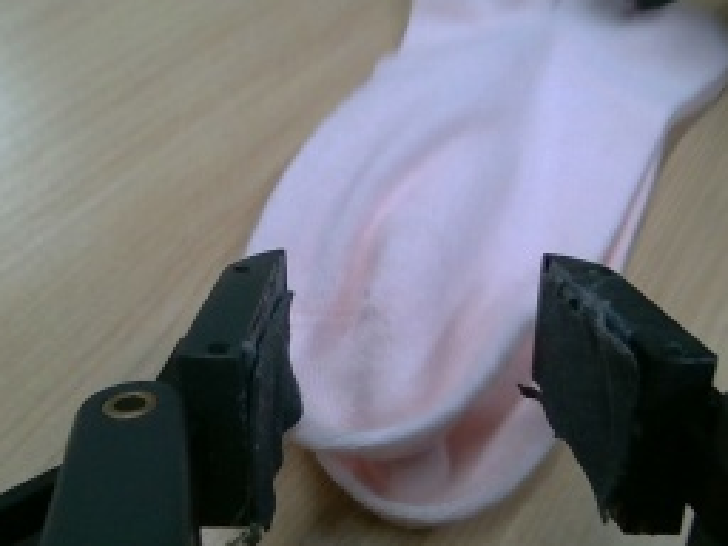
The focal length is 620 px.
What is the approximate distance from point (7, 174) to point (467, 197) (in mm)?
109

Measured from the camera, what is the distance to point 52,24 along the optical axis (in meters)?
0.182

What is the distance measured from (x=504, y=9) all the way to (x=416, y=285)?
0.121 meters

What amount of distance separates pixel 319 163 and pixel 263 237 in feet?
0.072

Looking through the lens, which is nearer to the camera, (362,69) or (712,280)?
(712,280)

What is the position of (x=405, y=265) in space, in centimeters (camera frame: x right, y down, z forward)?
(0.7, -0.1, 10.8)

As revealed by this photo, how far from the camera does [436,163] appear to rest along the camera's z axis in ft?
0.440

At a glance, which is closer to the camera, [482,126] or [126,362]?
[126,362]

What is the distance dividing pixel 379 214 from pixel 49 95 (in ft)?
0.342

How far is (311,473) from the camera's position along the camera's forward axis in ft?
0.352

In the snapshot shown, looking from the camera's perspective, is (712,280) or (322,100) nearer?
(712,280)

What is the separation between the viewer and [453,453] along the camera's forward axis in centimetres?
10.2

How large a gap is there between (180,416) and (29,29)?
16.2cm

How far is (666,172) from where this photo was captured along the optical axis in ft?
0.553

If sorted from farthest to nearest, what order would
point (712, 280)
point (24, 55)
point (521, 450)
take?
point (24, 55), point (712, 280), point (521, 450)

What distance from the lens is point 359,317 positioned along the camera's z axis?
10.3 centimetres

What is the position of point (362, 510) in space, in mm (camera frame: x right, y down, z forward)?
(0, 42, 109)

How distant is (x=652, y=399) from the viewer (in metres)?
0.069

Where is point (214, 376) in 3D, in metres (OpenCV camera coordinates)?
(-0.017, 0.012, 0.068)

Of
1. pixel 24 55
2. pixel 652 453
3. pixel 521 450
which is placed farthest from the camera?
pixel 24 55

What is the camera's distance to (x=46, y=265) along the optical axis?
13.2cm

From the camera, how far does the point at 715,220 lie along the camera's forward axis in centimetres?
16.0
